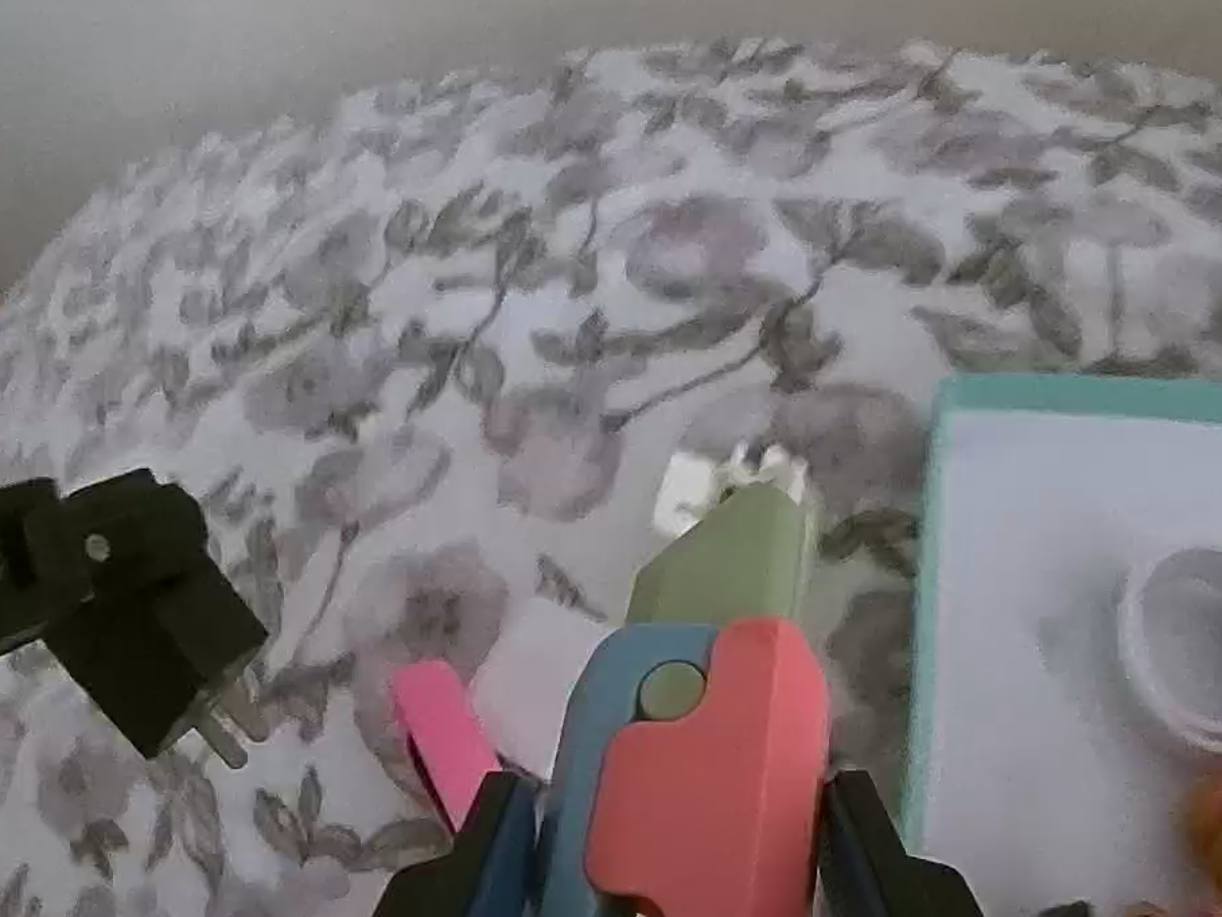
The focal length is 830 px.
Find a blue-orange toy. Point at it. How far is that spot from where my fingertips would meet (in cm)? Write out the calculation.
Where the fingertips would meet: pixel (672, 804), depth ≈ 12.9 cm
Blue-orange toy: pixel (692, 758), depth ≈ 11.1 cm
Ahead = object depth - fingertip depth = 11.1 - 12.9 = -1.8 cm
Right of the fingertips ≈ 0.2 cm
Down from the fingertips ≈ -1.2 cm
Total distance = √(ahead² + right² + down²) = √((-1.8)² + 0.2² + (-1.2)²) = 2.2 cm
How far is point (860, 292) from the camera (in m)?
0.281
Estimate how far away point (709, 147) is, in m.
0.353
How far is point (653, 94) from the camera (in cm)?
39.3
